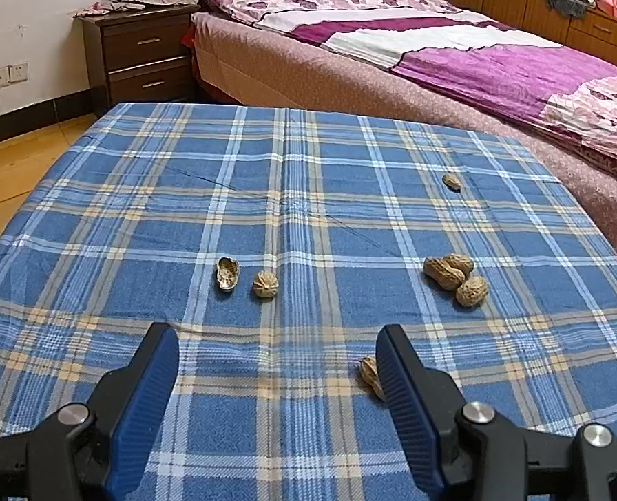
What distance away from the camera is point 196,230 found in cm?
31.7

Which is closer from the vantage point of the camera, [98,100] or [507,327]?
[507,327]

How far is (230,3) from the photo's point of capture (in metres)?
1.54

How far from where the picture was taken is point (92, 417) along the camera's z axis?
0.236ft

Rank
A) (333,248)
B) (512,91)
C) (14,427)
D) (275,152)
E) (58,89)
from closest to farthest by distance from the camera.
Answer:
1. (14,427)
2. (333,248)
3. (275,152)
4. (512,91)
5. (58,89)

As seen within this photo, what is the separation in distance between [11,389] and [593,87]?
5.195 feet

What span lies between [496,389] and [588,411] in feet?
0.23

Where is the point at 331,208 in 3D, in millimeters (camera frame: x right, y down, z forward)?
(20, -35, 357)

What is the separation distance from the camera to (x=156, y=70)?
157.4 centimetres

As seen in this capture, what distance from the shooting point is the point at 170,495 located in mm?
167

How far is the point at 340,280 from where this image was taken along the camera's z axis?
29.2 centimetres

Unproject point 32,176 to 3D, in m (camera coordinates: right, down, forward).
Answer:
(-1.055, -0.270, 1.352)

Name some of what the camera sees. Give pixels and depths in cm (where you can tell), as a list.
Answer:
- open half shell [226,275]: 27.8 cm
- round shell [265,284]: 26.9 cm
- purple quilt [494,64]
- nightstand [143,57]: 151.1 cm
- blue plaid tablecloth [288,195]: 36.4 cm

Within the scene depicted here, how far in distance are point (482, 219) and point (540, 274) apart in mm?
80

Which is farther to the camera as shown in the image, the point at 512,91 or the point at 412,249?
the point at 512,91

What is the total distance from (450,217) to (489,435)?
1.046 feet

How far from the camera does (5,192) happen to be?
1258mm

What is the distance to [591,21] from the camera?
7.200ft
